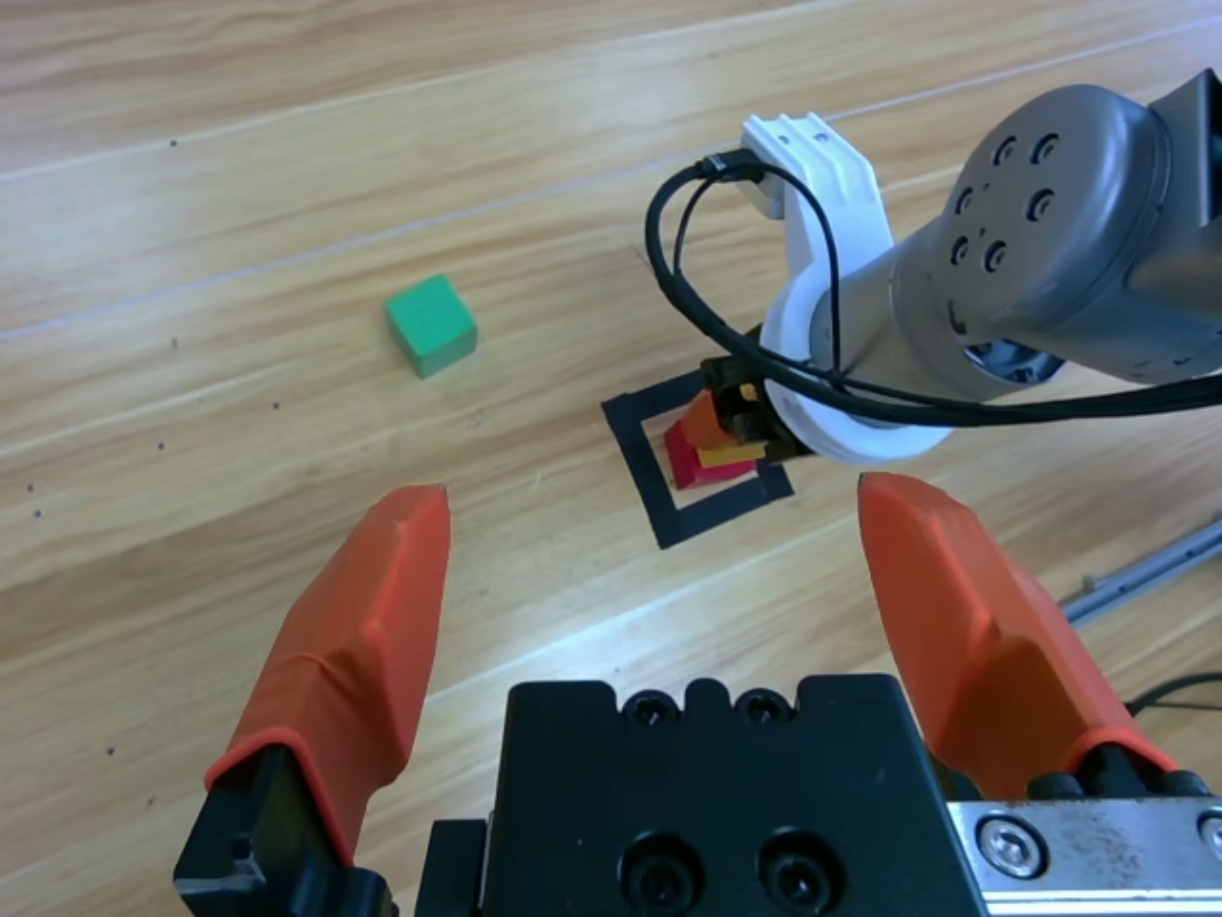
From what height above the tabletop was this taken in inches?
18.3 in
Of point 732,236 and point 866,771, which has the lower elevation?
Point 732,236
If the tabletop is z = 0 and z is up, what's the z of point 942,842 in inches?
15.8 in
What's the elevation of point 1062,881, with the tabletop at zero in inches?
15.8 in
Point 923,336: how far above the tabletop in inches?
9.5 in
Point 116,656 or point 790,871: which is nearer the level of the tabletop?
Point 116,656
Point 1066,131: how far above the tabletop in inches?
12.4 in
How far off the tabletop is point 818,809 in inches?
15.7 in
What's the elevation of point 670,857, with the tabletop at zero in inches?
15.6 in
